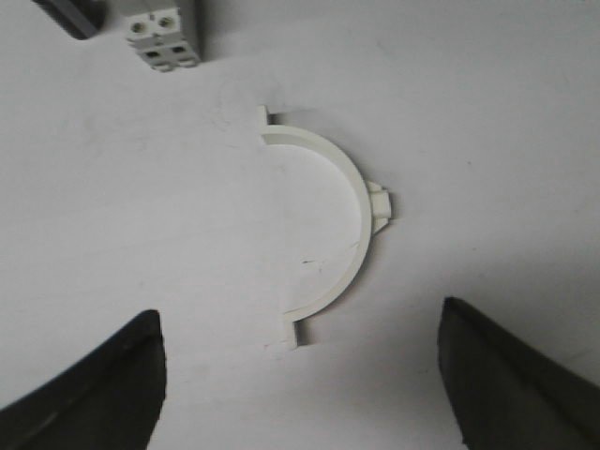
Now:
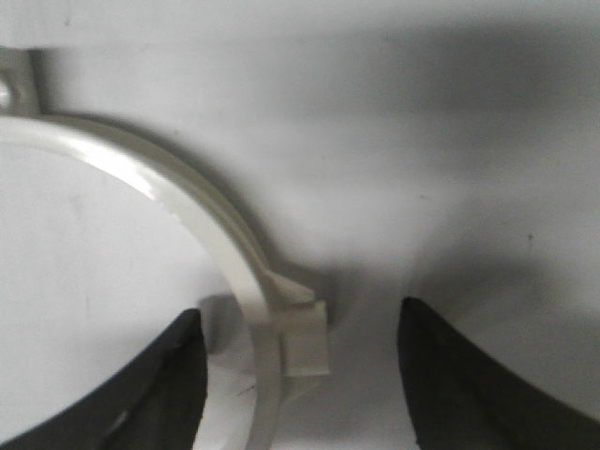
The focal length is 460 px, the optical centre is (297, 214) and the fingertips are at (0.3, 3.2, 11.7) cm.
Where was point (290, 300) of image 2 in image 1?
[373, 189]
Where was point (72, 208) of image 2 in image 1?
[281, 170]
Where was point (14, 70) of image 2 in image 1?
[268, 115]
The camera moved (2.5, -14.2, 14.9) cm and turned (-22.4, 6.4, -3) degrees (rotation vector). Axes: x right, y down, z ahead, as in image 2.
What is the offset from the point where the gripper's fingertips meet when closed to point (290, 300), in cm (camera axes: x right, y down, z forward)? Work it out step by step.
Same point in image 1: (373, 189)
Lens distortion: small
Corrected for the turn = (373, 189) rotated by (22.4, -6.4, 3) degrees = (332, -1)
Disparity in y = -1 - 300 = -301 px
Pixels from centre = -1 - 214 = -215 px
Depth = (focal length × move down - pixels from centre × move ahead) / disparity = (460 × (-14.2) - (-215) × 14.9) / (-301) = (-6532 - (-3203.5)) / (-301) = -3328.5 / (-301) = 11.1 cm
Right of the camera = (x - centre x) × depth / focal length = (290 - 297) × 11.1 / 460 = -0.2 cm
Down from the camera = (y - centre y) × depth / focal length = (300 - 214) × 11.1 / 460 = 2.1 cm
Offset = (right, down, depth) - fingertips = (-0.2, 2.1, 11.1) - (0.3, 3.2, 11.7) = (-0.5, -1.1, -0.6) cm
If I closed now, would that point be between the fingertips? maybe
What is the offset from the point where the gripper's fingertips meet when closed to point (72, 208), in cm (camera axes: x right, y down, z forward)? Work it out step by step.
Same point in image 1: (281, 170)
Lens distortion: small
Corrected for the turn = (281, 170) rotated by (22.4, -6.4, 3) degrees = (231, -33)
Disparity in y = -33 - 208 = -241 px
Pixels from centre = -33 - 214 = -247 px
Depth = (focal length × move down - pixels from centre × move ahead) / disparity = (460 × (-14.2) - (-247) × 14.9) / (-241) = (-6532 - (-3680.3)) / (-241) = -2851.7 / (-241) = 11.8 cm
Right of the camera = (x - centre x) × depth / focal length = (72 - 297) × 11.8 / 460 = -5.8 cm
Down from the camera = (y - centre y) × depth / focal length = (208 - 214) × 11.8 / 460 = -0.2 cm
Offset = (right, down, depth) - fingertips = (-5.8, -0.2, 11.8) - (0.3, 3.2, 11.7) = (-6.1, -3.4, 0.1) cm
If I closed now, would that point be between the fingertips? no
